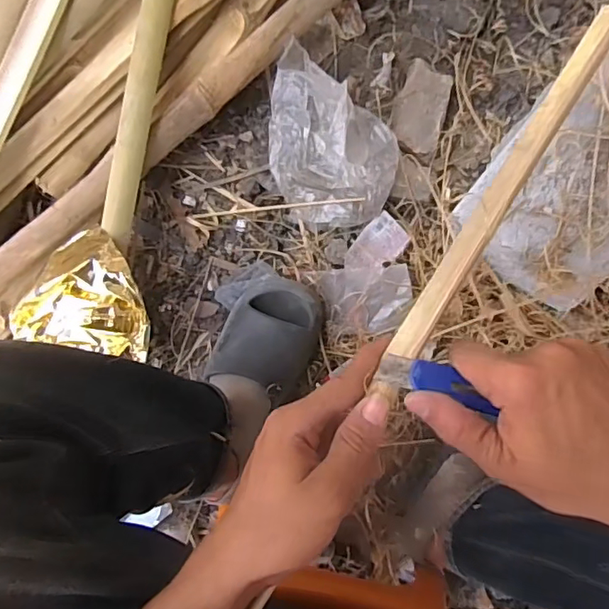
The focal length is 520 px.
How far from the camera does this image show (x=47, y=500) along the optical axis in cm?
27.2

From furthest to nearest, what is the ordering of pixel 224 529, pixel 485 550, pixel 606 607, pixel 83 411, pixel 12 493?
1. pixel 485 550
2. pixel 606 607
3. pixel 83 411
4. pixel 224 529
5. pixel 12 493

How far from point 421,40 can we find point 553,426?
63.4 centimetres

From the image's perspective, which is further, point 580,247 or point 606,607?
point 580,247

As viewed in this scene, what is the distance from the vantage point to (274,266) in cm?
72.5

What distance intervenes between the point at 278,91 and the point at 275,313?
0.28 metres

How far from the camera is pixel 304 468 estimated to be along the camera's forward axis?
28.1 centimetres

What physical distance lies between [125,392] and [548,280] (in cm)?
51.3

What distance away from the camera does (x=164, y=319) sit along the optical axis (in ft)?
2.36

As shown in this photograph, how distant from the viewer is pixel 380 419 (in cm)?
29.4

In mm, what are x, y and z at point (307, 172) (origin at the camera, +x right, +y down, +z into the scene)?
(4, -164, 682)

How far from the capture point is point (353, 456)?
0.28m

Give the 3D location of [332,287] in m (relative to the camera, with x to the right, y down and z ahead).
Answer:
(0.038, -0.019, 0.705)

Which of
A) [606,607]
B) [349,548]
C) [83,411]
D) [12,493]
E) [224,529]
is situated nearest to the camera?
[12,493]

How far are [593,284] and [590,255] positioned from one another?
0.04 metres

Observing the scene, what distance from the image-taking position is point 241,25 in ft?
2.19

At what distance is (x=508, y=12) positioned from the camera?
28.98 inches

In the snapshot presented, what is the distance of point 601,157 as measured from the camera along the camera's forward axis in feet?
2.05

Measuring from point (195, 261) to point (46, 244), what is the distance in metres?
0.18

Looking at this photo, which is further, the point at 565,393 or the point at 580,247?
the point at 580,247

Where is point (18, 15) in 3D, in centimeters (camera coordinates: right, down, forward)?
(-32.0, -31.9, 61.5)

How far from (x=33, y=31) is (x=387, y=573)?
31.41 inches

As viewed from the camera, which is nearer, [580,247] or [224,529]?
[224,529]
